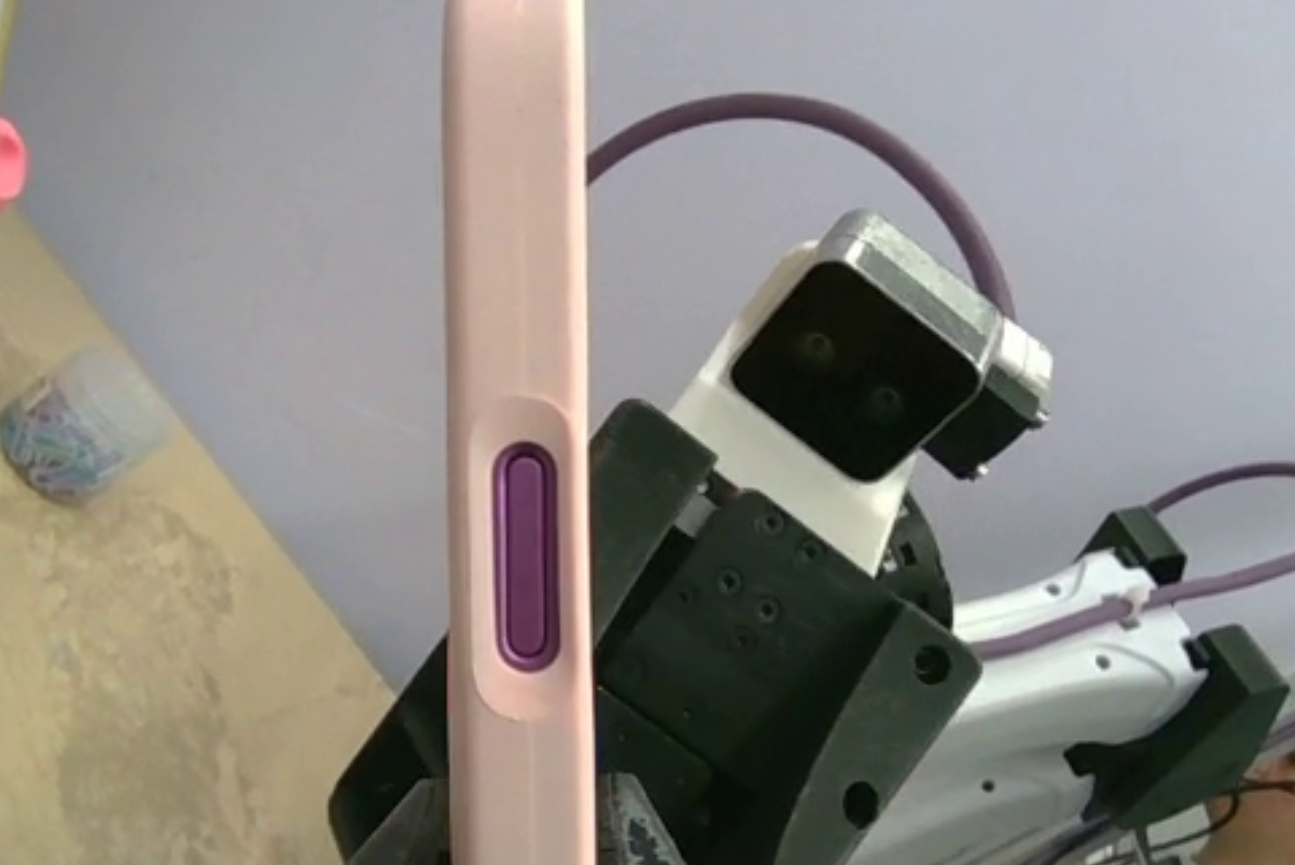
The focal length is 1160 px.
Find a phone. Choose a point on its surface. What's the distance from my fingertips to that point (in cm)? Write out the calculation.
Where the fingertips would meet: pixel (532, 800), depth ≈ 14.8 cm
Phone: pixel (523, 863), depth ≈ 9.5 cm
Forward = object depth - fingertip depth = 9.5 - 14.8 = -5.3 cm
Right of the fingertips ≈ 0.2 cm
Down from the fingertips ≈ -0.4 cm
Total distance = √(forward² + right² + down²) = √((-5.3)² + 0.2² + (-0.4)²) = 5.3 cm
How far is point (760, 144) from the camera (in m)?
0.67
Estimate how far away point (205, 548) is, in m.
0.66
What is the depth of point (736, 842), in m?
0.22
